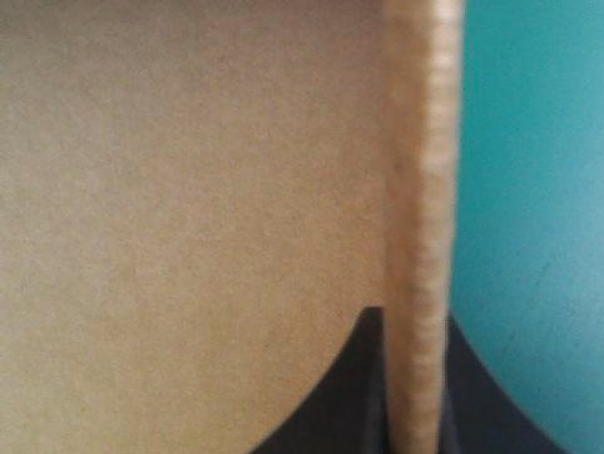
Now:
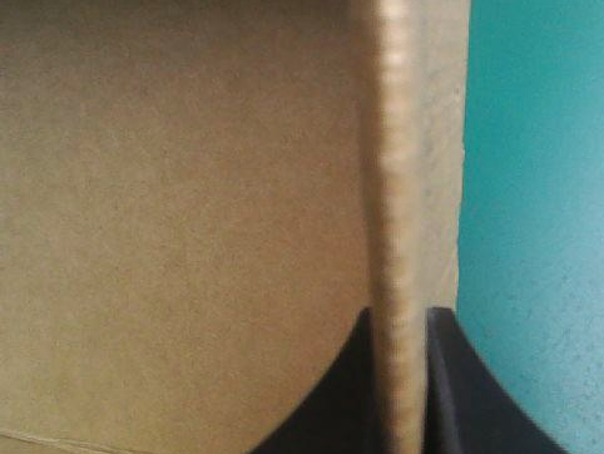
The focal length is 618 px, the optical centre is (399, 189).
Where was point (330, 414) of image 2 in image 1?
on the gripper
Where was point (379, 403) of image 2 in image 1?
on the gripper
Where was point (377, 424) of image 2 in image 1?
on the gripper
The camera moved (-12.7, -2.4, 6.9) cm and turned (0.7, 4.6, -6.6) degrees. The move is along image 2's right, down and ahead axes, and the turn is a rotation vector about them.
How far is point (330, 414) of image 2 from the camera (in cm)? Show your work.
In image 1: it moves with the camera, so can't triangulate
Estimated depth ≈ 8.1 cm
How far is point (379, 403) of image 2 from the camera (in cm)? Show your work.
In image 1: it moves with the camera, so can't triangulate
Estimated depth ≈ 8.4 cm
